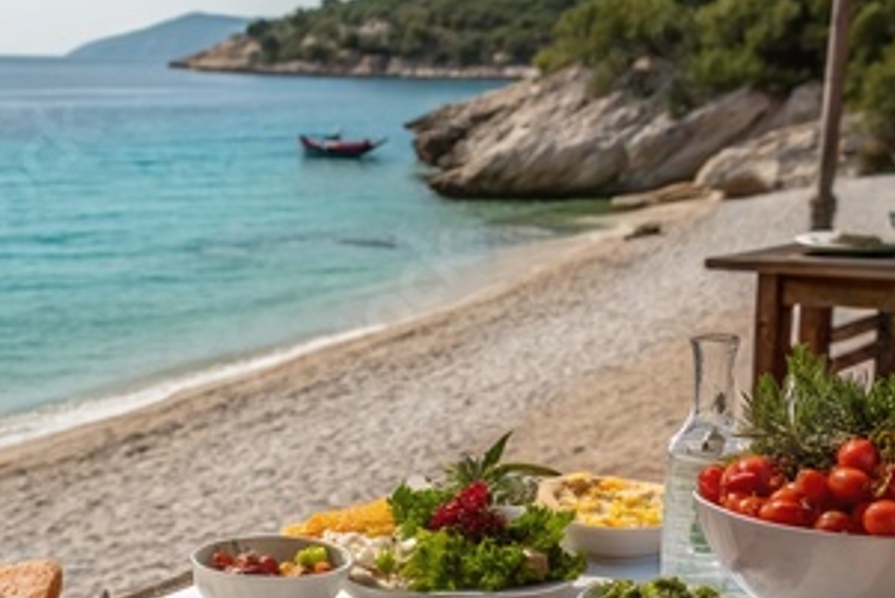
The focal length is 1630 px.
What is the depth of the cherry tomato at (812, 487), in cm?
212.5
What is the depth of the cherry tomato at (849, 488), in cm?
210.9
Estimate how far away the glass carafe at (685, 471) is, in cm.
240.6
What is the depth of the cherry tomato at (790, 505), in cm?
211.5
